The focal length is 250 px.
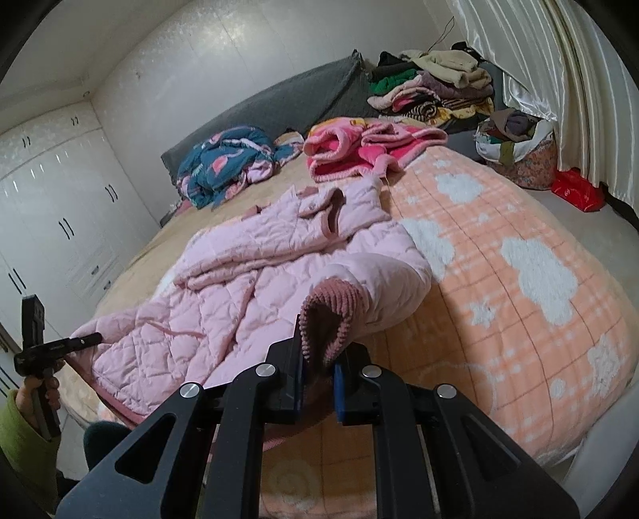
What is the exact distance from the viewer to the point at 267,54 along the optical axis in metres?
1.65

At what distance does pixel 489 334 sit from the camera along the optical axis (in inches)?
8.07

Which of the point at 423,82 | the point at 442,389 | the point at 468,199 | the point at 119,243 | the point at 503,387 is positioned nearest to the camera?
the point at 442,389

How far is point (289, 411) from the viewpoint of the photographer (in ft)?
0.20

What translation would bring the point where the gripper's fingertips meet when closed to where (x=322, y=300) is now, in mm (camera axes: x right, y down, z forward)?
(0, -22, -40)

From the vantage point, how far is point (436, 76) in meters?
1.12

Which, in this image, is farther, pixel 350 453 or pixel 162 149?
pixel 162 149

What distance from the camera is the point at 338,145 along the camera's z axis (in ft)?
2.55

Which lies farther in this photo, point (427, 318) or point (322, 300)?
point (427, 318)

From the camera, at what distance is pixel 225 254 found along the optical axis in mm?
458

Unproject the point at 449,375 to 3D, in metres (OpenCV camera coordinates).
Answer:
(0.129, 0.111, 0.197)

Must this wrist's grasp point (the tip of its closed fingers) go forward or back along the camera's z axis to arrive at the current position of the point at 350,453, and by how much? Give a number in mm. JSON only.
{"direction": "forward", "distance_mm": 50}

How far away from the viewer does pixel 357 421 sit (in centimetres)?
6.3

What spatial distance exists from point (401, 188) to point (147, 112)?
2.95 meters

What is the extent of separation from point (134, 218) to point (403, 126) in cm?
303.3

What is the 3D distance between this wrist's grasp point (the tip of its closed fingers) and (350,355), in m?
0.04

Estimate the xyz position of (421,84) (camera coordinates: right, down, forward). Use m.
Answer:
(0.701, -1.204, 1.220)

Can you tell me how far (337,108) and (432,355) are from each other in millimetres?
2092

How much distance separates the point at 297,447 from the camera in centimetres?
20.3

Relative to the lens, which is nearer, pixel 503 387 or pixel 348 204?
pixel 503 387

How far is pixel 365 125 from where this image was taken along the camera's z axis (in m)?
0.85

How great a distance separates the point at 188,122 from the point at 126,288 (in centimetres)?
196.8

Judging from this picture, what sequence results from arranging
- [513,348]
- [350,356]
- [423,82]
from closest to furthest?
[350,356] < [513,348] < [423,82]

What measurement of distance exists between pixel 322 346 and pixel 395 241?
0.900 ft

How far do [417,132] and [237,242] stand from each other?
720mm

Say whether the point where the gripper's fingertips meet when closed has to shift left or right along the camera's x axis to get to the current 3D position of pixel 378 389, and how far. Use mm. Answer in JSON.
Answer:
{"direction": "right", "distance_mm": 18}

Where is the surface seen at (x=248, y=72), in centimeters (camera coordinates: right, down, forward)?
(-67.2, -182.8, 175.9)
